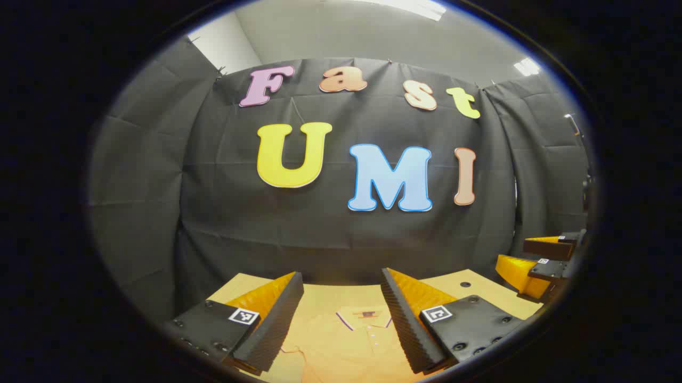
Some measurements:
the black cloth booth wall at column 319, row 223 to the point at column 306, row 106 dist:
0.661 m
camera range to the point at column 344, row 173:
0.719 m
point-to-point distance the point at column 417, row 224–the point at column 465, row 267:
0.482 m
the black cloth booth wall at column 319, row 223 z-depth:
0.707 m
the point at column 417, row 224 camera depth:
0.700 m
